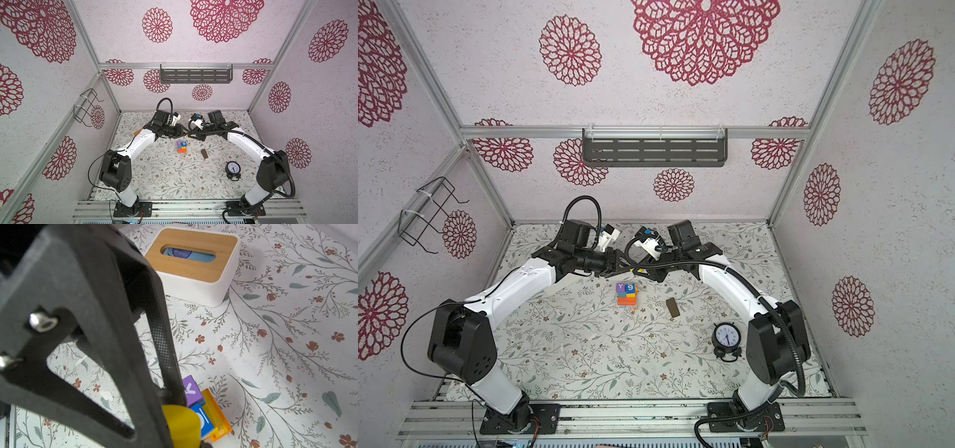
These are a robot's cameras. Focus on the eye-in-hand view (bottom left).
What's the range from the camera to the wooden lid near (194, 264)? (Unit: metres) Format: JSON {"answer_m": 0.365}
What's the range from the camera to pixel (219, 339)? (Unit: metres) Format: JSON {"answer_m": 0.350}
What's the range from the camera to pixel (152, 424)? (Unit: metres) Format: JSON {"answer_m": 0.069}
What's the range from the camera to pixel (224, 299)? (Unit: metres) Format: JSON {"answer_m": 0.387}
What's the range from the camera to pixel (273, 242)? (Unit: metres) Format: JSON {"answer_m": 0.432}
